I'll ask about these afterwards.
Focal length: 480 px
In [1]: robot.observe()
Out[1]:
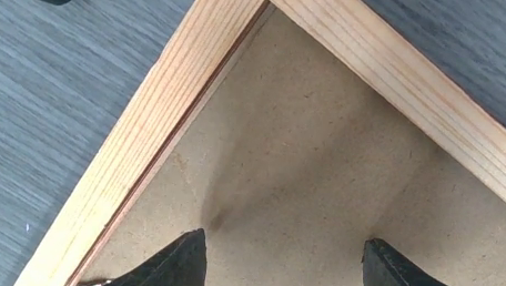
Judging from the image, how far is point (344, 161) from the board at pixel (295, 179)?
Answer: 1.7 centimeters
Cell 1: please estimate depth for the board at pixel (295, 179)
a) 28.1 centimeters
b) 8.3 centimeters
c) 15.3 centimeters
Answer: c
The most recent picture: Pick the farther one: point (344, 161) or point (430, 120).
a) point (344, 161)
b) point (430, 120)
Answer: a
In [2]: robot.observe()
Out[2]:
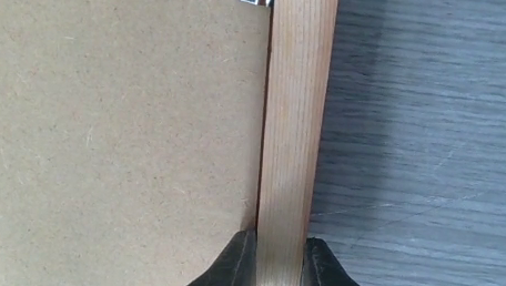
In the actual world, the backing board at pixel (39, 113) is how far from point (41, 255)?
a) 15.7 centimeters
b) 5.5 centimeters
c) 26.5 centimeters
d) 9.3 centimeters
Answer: b
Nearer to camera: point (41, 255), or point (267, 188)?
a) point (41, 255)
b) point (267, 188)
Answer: b
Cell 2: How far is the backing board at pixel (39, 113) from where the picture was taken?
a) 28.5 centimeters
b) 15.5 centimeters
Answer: b
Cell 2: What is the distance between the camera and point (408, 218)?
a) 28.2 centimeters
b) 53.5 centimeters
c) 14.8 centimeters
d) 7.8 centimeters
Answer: c
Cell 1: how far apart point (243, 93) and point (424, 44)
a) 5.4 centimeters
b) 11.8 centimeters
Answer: a
